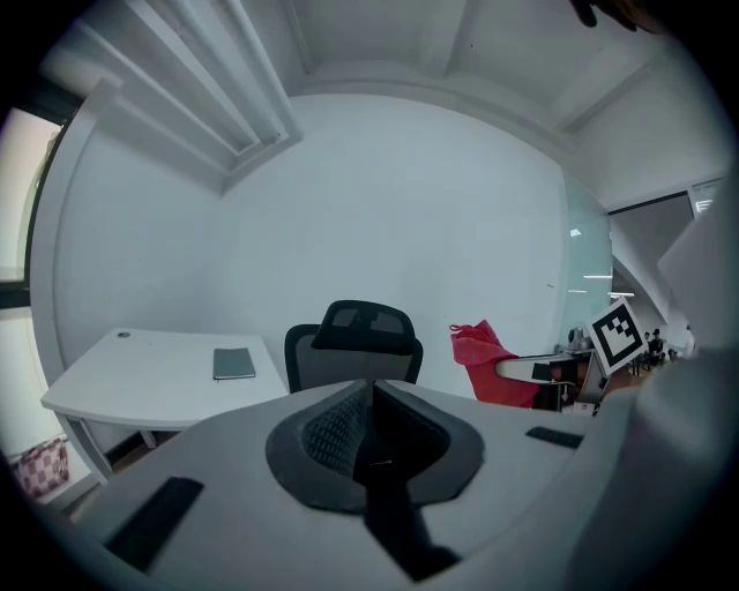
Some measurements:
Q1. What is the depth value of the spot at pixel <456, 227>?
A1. Roughly 87.7 centimeters from the viewpoint.

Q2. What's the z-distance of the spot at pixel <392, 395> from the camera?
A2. 8.5 centimeters, roughly.

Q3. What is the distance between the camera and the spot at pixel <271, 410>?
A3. About 6.5 centimeters from the camera.

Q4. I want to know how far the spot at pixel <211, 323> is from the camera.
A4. 92.0 centimeters from the camera.

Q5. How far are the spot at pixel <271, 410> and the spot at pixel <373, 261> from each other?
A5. Estimated: 86.1 centimeters.

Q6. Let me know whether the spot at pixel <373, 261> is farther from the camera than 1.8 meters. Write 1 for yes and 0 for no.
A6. 0

